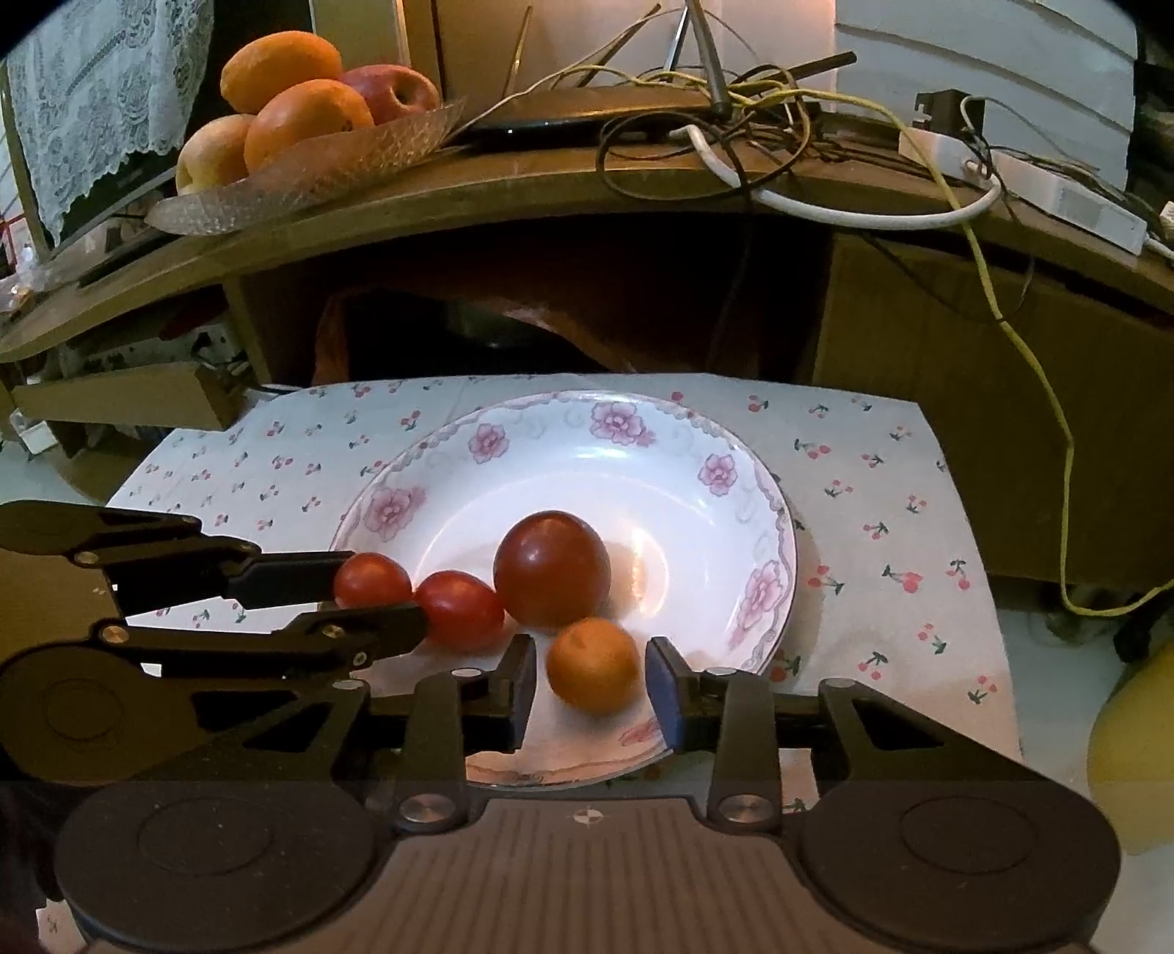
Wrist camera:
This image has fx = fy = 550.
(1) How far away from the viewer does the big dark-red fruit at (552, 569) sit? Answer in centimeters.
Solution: 18.1 centimeters
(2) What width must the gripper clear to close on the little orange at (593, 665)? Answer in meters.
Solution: 0.034 meters
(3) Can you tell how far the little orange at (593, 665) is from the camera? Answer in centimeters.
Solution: 16.5 centimeters
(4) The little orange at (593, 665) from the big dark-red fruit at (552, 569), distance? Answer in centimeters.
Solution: 3.5 centimeters
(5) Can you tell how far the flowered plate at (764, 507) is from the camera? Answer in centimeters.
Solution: 20.0 centimeters
